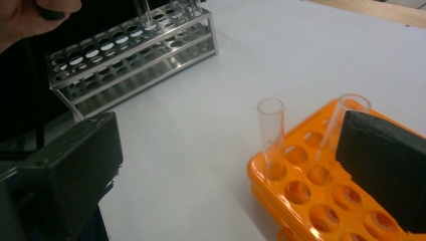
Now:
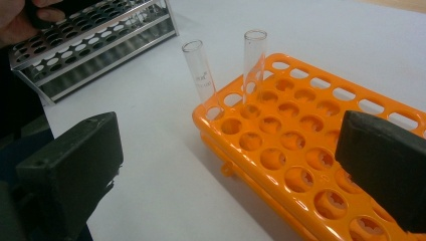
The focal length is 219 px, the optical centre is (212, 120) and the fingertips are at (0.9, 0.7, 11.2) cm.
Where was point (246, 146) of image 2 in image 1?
[317, 220]
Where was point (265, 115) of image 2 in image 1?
[337, 183]
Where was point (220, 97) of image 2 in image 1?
[281, 149]
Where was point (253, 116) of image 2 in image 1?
[324, 183]
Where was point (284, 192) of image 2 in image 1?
out of view
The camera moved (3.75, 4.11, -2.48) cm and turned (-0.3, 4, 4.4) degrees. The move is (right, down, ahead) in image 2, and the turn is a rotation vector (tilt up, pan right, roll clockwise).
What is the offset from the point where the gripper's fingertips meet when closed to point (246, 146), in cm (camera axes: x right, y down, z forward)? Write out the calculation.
Same point in image 1: (317, 220)
Lens distortion: small
With the camera's turn undone = (317, 220) rotated by (0.3, -4, -4.4) degrees = (306, 208)
Disparity in y = 208 - 146 = 62 px
Pixels from centre = 208 - 120 = 88 px
Depth = (focal length × move down - pixels from centre × move ahead) / disparity = (219 × 4.11 - 88 × (-2.48)) / 62 = (900.09 - (-218.24)) / 62 = 1118.33 / 62 = 18.0 cm
Right of the camera = (x - centre x) × depth / focal length = (246 - 212) × 18.0 / 219 = 2.8 cm
Down from the camera = (y - centre y) × depth / focal length = (146 - 120) × 18.0 / 219 = 2.1 cm
From the fingertips = (right, down, depth) - fingertips = (2.8, 2.1, 18.0) - (0.9, 0.7, 11.2) = (1.9, 1.4, 6.8) cm
Between the fingers? no
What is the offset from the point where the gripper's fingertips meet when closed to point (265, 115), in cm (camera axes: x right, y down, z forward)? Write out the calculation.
Same point in image 1: (337, 183)
Lens distortion: small
With the camera's turn undone = (337, 183) rotated by (0.3, -4, -4.4) degrees = (322, 171)
Disparity in x = 322 - 265 = 57 px
Pixels from centre = 322 - 212 = 110 px
Depth = (focal length × move right - pixels from centre × move ahead) / disparity = (219 × 3.75 - 110 × (-2.48)) / 57 = (821.25 - (-272.8)) / 57 = 1094.05 / 57 = 19.2 cm
Right of the camera = (x - centre x) × depth / focal length = (265 - 212) × 19.2 / 219 = 4.6 cm
Down from the camera = (y - centre y) × depth / focal length = (115 - 120) × 19.2 / 219 = -0.4 cm
From the fingertips = (right, down, depth) - fingertips = (4.6, -0.4, 19.2) - (0.9, 0.7, 11.2) = (3.7, -1.1, 8.0) cm
Between the fingers? no
